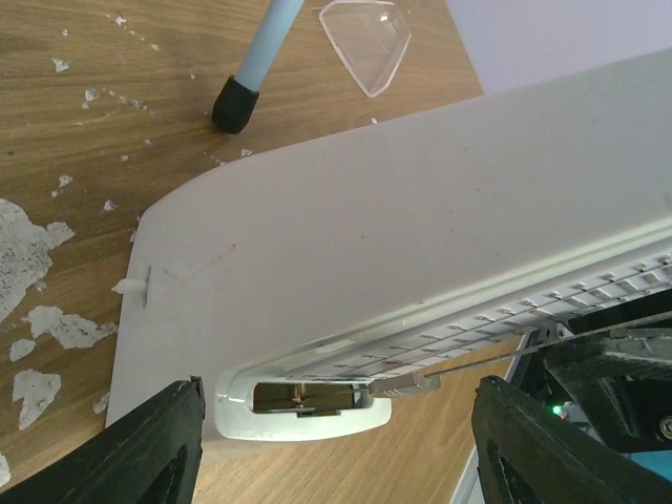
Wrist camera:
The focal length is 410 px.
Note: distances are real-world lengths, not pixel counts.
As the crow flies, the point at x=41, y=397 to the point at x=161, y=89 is 15cm.
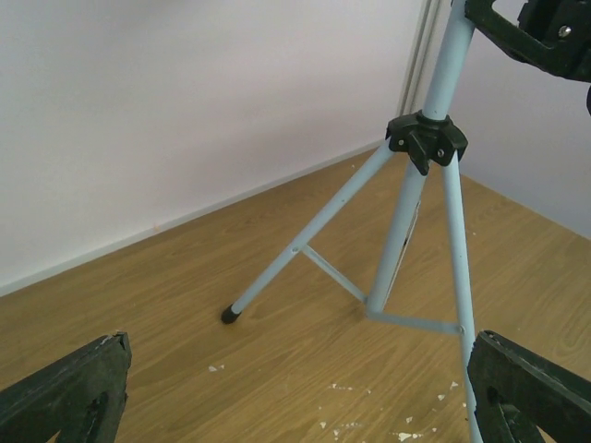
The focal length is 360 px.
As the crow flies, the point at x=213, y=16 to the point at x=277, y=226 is 32cm.
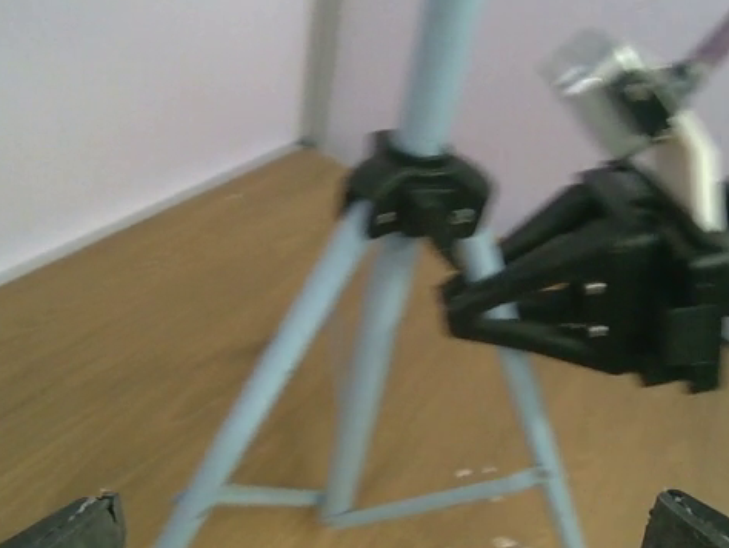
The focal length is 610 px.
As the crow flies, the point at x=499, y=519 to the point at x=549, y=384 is 17cm.
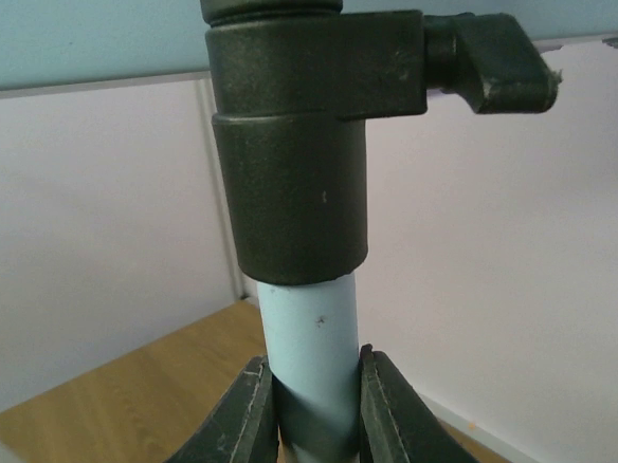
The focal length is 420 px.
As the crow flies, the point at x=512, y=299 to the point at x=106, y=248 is 65cm.
